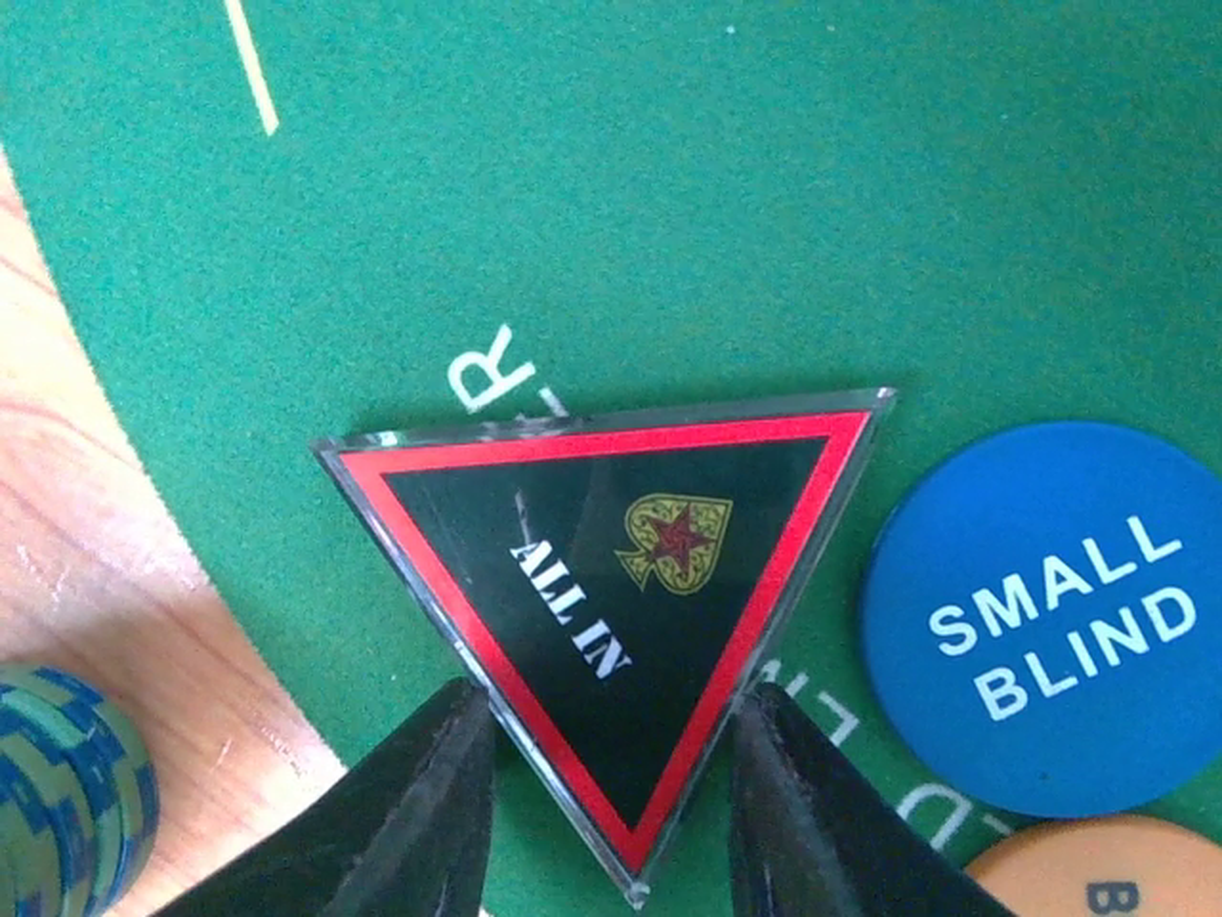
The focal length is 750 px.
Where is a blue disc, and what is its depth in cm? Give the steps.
Position in the image: (1041, 597)
Edges: (1041, 425), (1041, 814)
Apparent span = 814 - 425 = 389 px
Real span ≈ 4.8 cm
Distance = focal length * real span / apparent span = 750 * 4.8 / 389 = 9.3 cm
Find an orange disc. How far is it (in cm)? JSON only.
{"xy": [1127, 864], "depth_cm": 9.2}
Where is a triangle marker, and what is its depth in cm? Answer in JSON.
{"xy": [608, 564], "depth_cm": 8.8}
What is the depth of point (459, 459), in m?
0.088
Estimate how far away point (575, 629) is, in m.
0.089
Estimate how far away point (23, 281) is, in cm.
10.2
